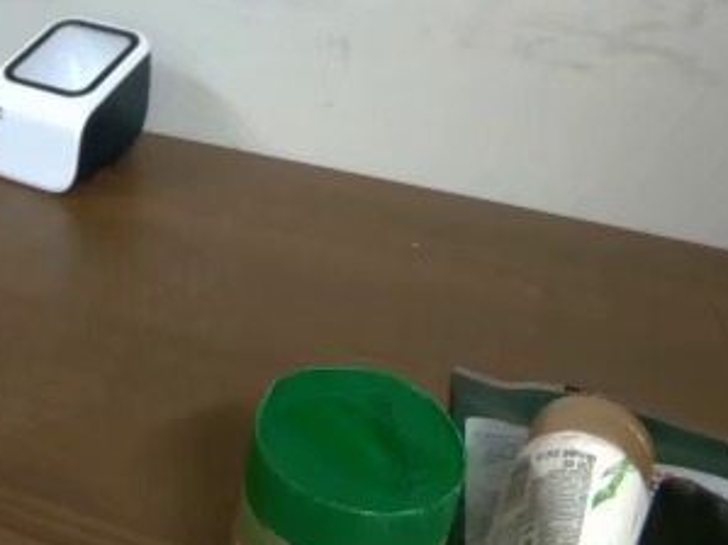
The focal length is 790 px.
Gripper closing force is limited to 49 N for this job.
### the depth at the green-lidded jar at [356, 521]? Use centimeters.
about 22.4 cm

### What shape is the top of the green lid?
Round

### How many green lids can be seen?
Just one

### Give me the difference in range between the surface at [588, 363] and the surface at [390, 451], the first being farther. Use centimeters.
about 22.5 cm

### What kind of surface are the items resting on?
They are resting on a brown, wood-like surface.

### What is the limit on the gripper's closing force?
The gripper's closing force is limited to 49 N.

